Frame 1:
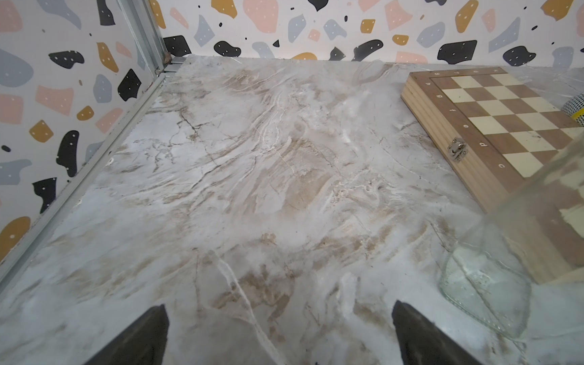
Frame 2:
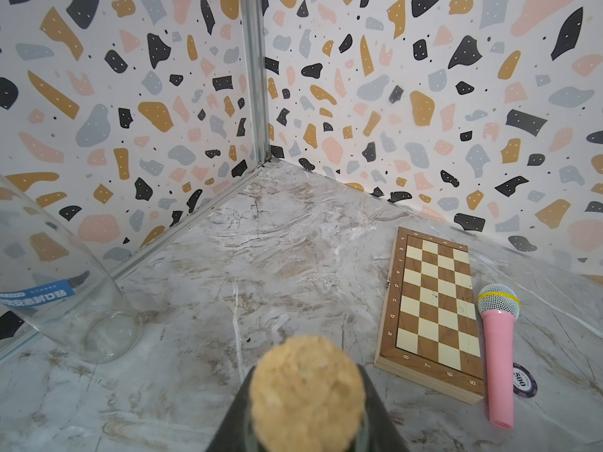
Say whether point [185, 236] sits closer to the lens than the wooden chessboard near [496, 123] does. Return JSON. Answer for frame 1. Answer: {"result": true}
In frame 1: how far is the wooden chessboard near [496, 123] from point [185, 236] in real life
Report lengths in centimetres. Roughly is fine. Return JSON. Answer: {"result_cm": 31}
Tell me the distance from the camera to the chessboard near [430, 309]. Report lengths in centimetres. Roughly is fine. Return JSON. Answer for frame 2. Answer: {"result_cm": 35}
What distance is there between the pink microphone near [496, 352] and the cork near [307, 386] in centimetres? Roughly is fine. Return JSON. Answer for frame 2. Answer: {"result_cm": 36}
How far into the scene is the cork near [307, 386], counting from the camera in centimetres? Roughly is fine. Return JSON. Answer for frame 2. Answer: {"result_cm": 7}
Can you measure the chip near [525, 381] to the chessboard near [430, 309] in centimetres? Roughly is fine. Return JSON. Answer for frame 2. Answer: {"result_cm": 14}
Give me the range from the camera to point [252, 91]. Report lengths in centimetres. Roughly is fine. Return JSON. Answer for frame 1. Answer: {"result_cm": 33}
